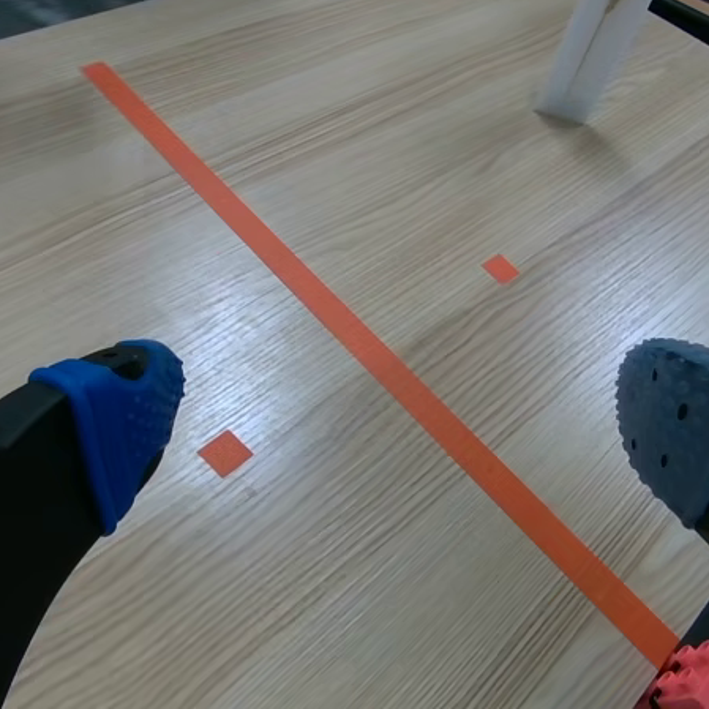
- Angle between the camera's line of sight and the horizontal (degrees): 57°
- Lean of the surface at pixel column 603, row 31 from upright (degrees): 1°
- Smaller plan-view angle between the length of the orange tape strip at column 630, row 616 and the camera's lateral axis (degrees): 49°
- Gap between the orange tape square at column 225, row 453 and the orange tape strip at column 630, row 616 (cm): 8.2 cm
